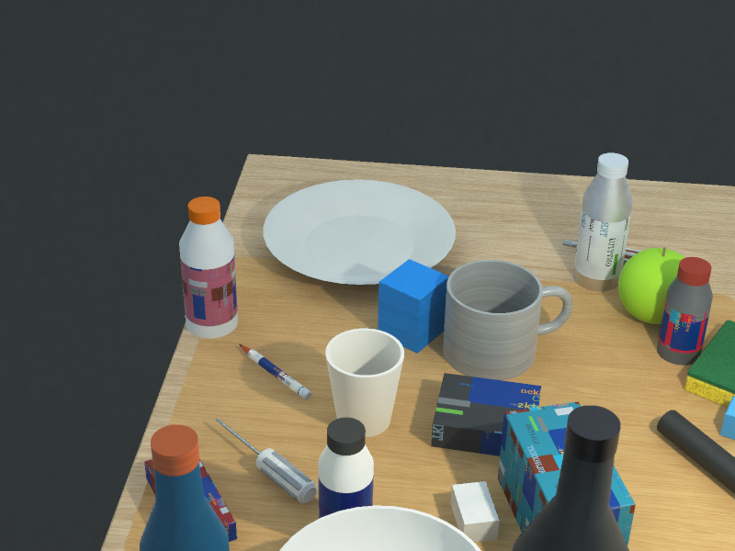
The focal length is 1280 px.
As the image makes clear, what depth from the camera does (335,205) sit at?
1.466m

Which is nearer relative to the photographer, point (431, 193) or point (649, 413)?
point (649, 413)

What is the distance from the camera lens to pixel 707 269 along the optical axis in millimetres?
1207

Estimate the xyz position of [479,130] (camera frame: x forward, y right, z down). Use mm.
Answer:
(2918, 254, -329)

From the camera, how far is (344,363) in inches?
46.04

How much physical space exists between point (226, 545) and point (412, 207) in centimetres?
66.1

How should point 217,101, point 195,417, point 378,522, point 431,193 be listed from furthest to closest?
point 217,101
point 431,193
point 195,417
point 378,522

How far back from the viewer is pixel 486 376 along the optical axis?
122.7 cm

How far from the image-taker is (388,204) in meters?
1.466

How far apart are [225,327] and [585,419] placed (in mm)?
606

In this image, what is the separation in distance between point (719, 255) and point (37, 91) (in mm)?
2053

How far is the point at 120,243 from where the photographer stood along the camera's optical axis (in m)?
2.519

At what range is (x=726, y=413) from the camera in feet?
3.786

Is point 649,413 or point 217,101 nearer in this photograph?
point 649,413

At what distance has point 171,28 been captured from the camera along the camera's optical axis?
3352 millimetres

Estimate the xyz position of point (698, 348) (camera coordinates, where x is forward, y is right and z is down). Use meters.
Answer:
(1.247, 0.322, 0.071)

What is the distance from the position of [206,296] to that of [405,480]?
280mm
